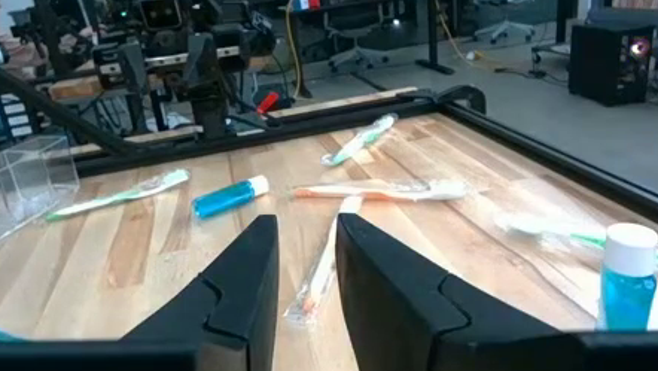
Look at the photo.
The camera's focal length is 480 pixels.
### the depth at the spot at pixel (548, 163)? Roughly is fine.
58 centimetres

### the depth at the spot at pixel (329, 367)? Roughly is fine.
33 centimetres

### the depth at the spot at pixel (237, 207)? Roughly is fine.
56 centimetres

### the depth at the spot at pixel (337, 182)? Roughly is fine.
59 centimetres

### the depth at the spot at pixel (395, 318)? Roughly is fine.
8 centimetres

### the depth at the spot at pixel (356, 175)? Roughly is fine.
61 centimetres

